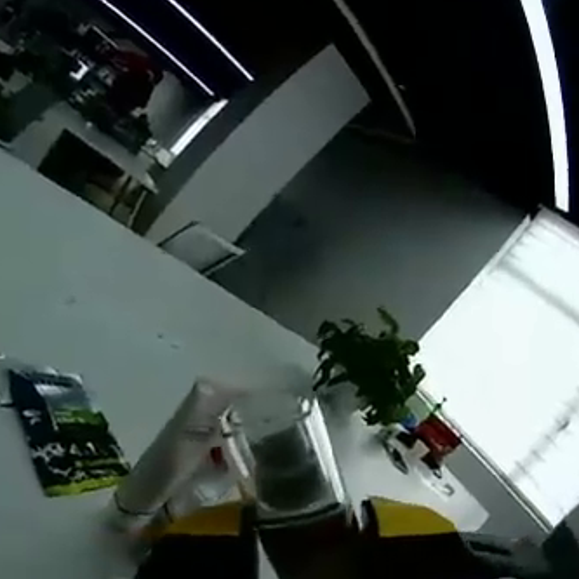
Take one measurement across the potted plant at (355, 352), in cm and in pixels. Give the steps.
True size: about 36.6 cm
Edge pixels: (318, 328), (414, 391)
Size in pixels = sqrt((414 - 318)^2 + (391 - 328)^2) = 115 px
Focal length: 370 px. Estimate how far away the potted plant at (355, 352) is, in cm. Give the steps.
Depth = focal length * true size / size in pixels = 370 * 36.6 / 115 = 117.8 cm
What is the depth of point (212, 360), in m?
0.769
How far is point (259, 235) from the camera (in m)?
3.898
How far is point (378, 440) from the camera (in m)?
1.262
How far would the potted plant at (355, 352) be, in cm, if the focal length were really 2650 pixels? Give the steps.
Depth = focal length * true size / size in pixels = 2650 * 36.6 / 115 = 843.4 cm
